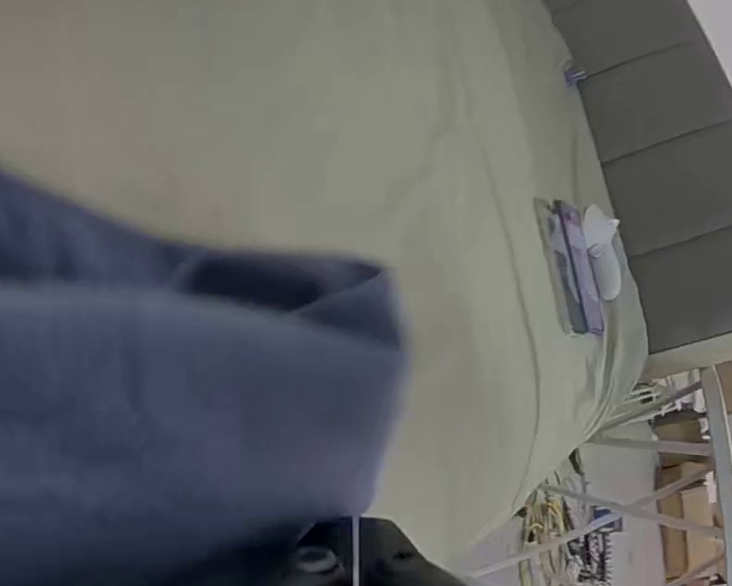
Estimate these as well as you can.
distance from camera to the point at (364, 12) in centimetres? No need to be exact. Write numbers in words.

Thirty centimetres

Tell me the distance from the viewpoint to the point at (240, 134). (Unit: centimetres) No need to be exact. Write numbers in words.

Nineteen centimetres

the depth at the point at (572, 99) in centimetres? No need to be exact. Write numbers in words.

Eighty-one centimetres

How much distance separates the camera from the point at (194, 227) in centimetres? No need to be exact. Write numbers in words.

Sixteen centimetres

